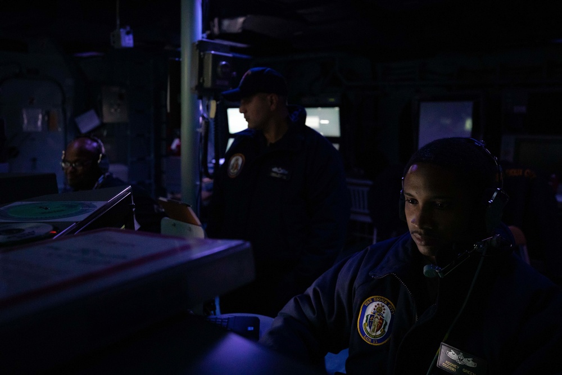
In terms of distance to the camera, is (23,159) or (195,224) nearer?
(195,224)

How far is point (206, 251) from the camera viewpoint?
1.46 ft

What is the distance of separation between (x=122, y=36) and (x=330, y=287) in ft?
9.32

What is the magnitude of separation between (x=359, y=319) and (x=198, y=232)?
0.49 metres

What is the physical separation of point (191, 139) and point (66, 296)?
2.39m

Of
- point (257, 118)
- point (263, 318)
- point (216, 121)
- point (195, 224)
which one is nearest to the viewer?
point (195, 224)

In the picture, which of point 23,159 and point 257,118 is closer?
point 257,118

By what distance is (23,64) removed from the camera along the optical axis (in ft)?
18.8

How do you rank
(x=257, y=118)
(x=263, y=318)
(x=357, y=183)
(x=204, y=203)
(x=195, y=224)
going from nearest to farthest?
(x=195, y=224), (x=263, y=318), (x=257, y=118), (x=204, y=203), (x=357, y=183)

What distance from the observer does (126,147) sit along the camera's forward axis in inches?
283

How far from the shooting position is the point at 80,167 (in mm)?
2553

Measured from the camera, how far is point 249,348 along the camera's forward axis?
0.49 m

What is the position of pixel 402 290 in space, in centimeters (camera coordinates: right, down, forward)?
(32, 27, 117)

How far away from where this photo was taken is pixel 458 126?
17.3 ft

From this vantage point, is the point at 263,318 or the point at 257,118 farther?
the point at 257,118

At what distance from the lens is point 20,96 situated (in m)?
5.67

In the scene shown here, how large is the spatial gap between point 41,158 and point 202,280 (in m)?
6.27

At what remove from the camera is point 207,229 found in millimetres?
2479

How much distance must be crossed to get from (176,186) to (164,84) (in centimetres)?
230

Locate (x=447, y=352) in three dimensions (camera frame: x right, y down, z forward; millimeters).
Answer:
(383, 381, 1028)

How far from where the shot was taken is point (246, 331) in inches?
43.6

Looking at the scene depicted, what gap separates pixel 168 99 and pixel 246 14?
2802 mm

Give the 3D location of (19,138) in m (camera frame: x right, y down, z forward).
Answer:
(-3.35, -0.63, 5.71)
